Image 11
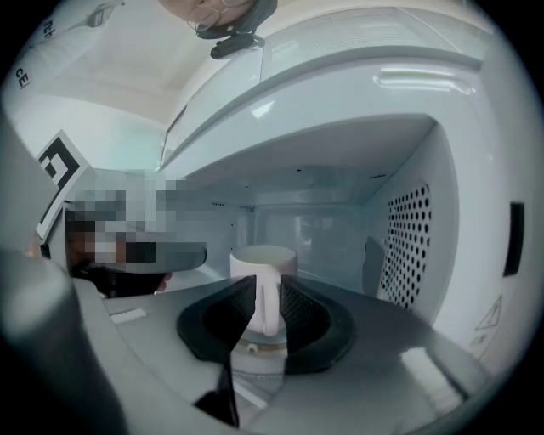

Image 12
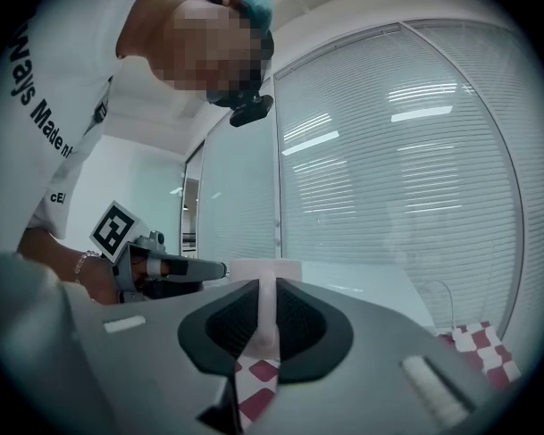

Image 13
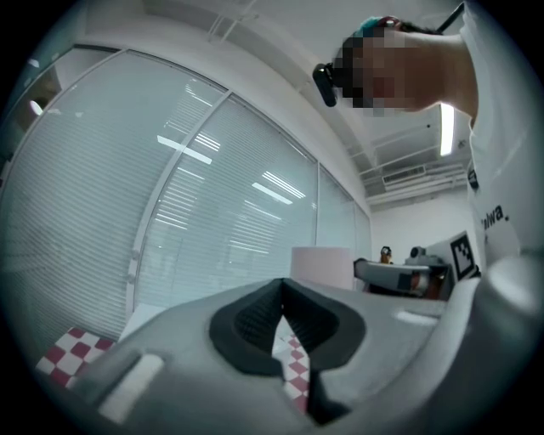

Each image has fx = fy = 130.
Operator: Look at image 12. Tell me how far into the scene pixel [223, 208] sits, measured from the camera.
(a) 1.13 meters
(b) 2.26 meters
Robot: a
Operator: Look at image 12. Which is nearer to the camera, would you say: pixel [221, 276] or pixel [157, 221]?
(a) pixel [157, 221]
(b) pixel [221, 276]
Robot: b
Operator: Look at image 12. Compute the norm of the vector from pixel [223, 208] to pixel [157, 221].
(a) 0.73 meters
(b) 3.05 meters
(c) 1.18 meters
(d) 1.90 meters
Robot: d
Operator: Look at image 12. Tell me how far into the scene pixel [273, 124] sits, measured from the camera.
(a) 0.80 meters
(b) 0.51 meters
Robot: a
